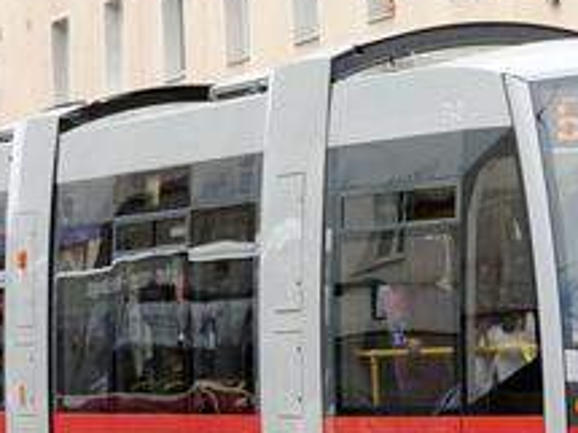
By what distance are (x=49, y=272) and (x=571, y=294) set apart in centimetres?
697

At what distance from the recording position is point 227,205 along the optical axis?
20778 millimetres

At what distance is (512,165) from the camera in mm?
17698

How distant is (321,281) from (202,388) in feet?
6.56

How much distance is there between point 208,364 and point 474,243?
3.48 metres

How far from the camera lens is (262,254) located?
66.0 feet

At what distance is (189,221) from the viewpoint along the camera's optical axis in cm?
2134

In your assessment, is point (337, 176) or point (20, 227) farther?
point (20, 227)

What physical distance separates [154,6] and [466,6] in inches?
443

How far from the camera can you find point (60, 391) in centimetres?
2351

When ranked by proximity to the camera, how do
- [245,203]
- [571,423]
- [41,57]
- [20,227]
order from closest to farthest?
[571,423] → [245,203] → [20,227] → [41,57]

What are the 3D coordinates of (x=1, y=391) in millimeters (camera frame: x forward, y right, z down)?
(24568, -1977, 1203)

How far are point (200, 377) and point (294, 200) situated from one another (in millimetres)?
1853

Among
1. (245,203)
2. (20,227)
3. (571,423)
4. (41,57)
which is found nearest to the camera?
(571,423)

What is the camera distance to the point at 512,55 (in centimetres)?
1830

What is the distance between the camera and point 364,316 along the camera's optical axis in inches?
745

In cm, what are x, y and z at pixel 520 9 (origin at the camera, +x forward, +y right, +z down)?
(4111, 269, -241)

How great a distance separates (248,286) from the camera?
20.4 metres

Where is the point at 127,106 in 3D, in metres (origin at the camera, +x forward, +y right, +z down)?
(23.16, -1.05, -0.72)

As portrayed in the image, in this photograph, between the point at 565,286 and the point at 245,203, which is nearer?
the point at 565,286

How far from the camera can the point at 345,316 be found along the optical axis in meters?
19.1

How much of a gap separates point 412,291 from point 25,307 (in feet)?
20.0

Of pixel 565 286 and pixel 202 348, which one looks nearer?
pixel 565 286
